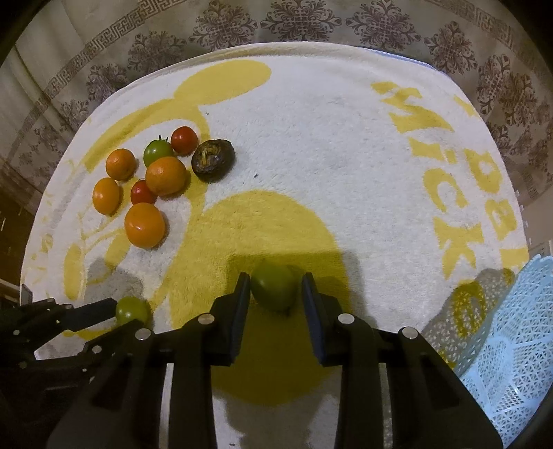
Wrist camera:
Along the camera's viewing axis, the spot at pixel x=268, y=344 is 12.4 centimetres out.
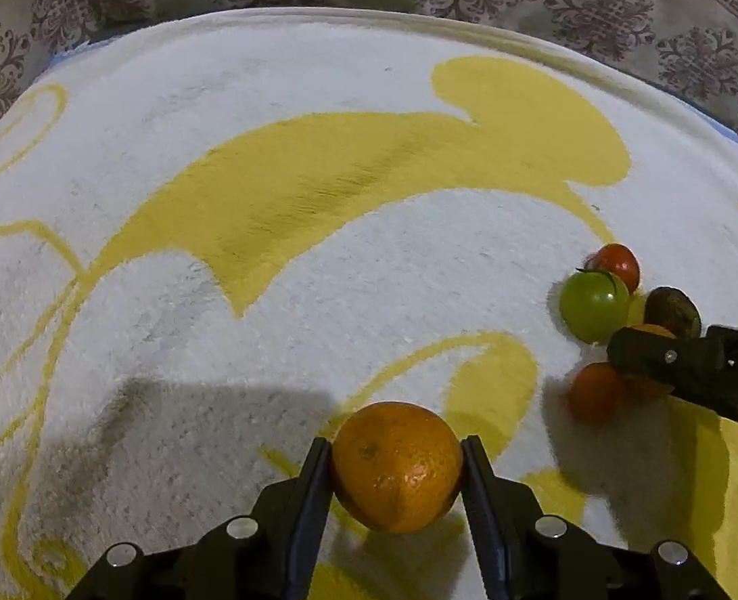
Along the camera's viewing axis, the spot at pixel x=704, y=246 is 22.7 centimetres out.
